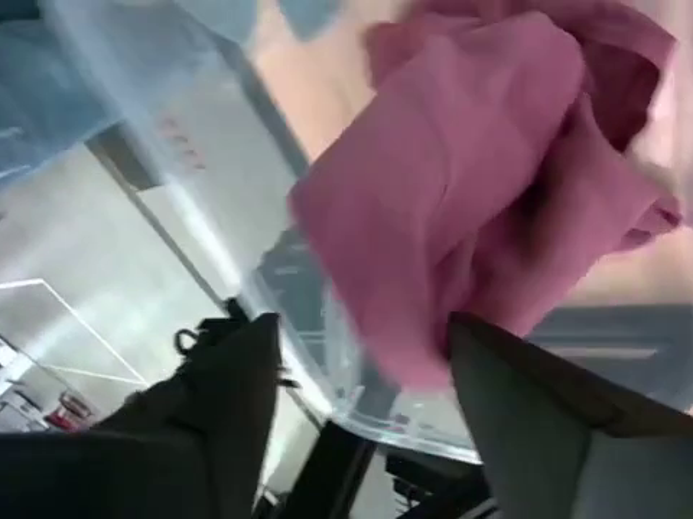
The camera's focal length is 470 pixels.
Of point (26,280) and the maroon cloth at pixel (491,188), the more remote from the camera is point (26,280).
The depth of point (103,291) is 2907 mm.
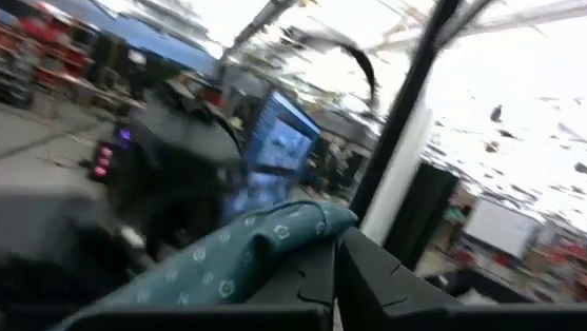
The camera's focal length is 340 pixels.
Of the teal cloth at pixel (276,240) and point (435,60), the more remote from the camera is point (435,60).
The depth of point (54,84) is 4484 mm.
